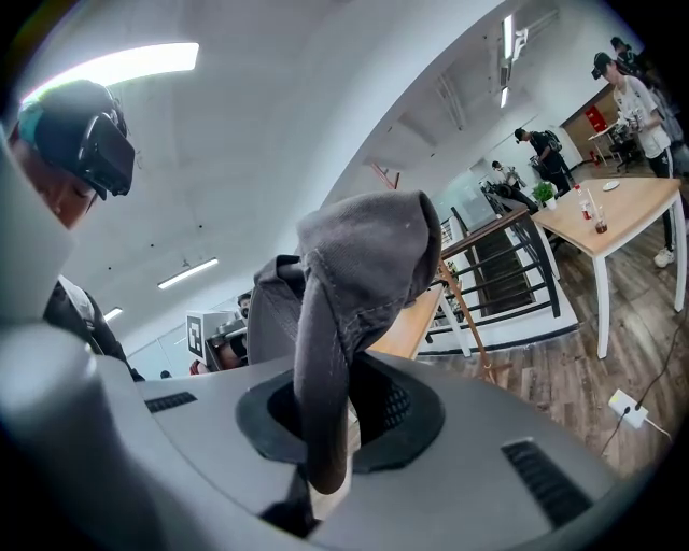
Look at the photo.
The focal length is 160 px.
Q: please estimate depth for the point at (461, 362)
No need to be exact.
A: 1.14 meters.
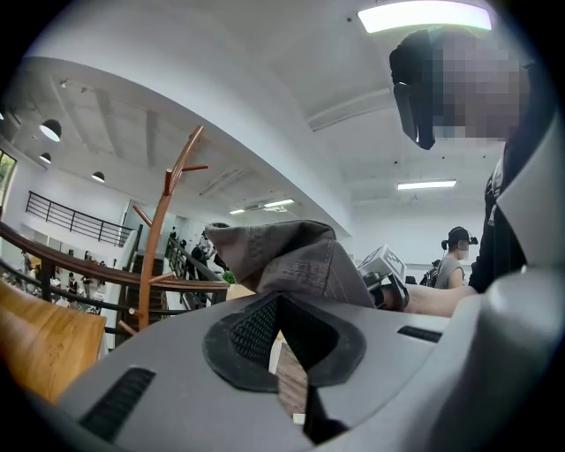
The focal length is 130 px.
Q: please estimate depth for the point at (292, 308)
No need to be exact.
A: 0.08 meters.
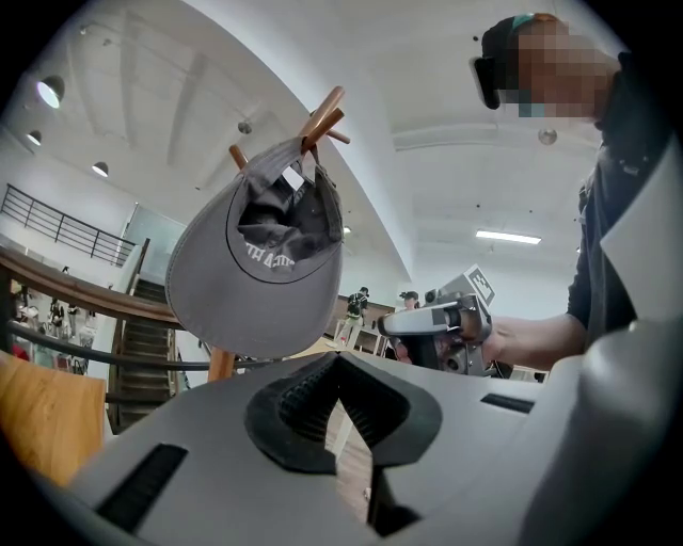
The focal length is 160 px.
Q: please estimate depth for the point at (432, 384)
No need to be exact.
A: 0.06 meters.
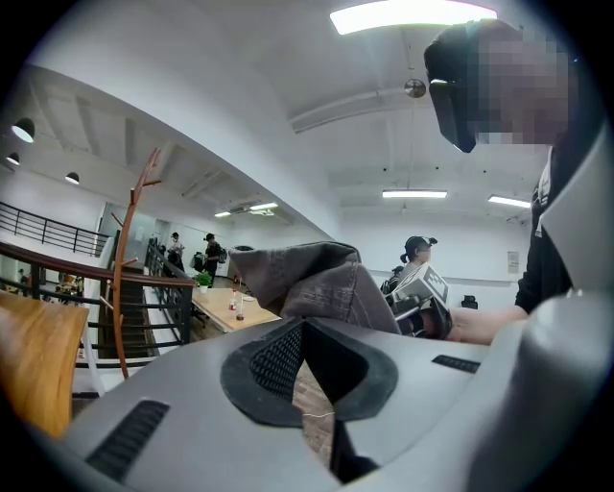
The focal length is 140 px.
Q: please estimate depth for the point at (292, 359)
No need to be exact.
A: 0.08 meters.
